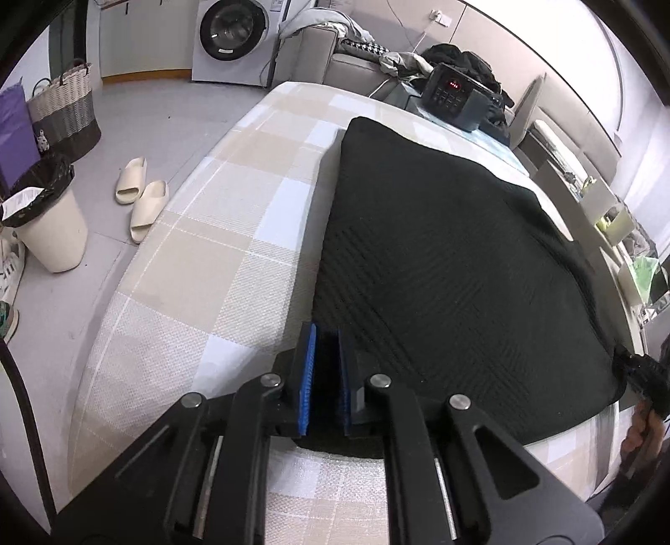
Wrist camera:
**Camera-to-spot at [537, 253] range? No need to be exact.**
28 centimetres

**Which has the larger distance to the camera, the spot at [186, 126] or the spot at [143, 240]?**
the spot at [186, 126]

**What's the 3D distance the spot at [143, 240] to the spot at [280, 423]? No need to be exact.**
19 centimetres

